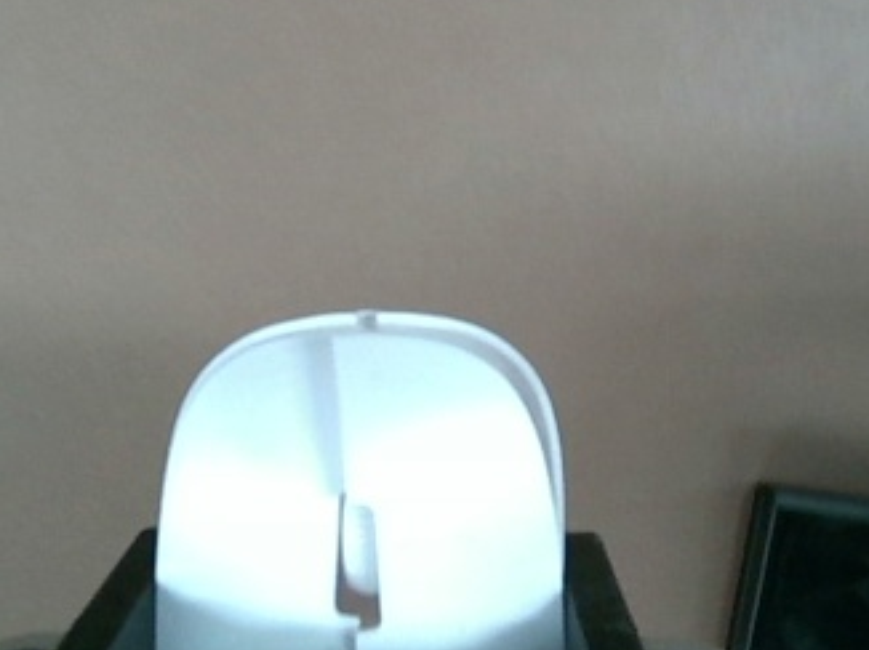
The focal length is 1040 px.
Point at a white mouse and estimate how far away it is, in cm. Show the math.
Position in the image: (358, 603)
Edge pixels: (158, 583), (558, 583)
Apparent span = 558 - 158 = 400 px
Physical span ≈ 5.4 cm
Distance from the camera = focal length · physical span / apparent span = 1040 · 5.4 / 400 = 14.0 cm
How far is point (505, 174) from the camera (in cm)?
32.6
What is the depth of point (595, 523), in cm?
33.1
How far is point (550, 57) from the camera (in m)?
0.326
